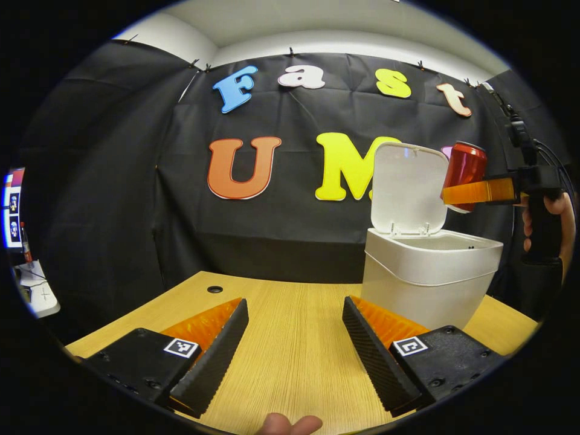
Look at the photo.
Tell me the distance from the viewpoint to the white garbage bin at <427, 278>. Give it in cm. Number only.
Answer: 15.6
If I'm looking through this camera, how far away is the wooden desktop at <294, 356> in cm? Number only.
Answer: 27.7
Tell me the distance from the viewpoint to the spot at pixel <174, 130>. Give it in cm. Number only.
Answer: 64.6
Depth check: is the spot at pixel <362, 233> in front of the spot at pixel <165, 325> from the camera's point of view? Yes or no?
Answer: No
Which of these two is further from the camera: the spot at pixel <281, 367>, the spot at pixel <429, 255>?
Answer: spot at pixel <281, 367>
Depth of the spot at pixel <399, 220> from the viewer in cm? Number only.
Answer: 32.6
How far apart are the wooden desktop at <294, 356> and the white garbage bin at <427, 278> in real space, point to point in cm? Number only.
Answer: 29.4
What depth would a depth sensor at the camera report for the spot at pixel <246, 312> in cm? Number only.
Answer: 13.4
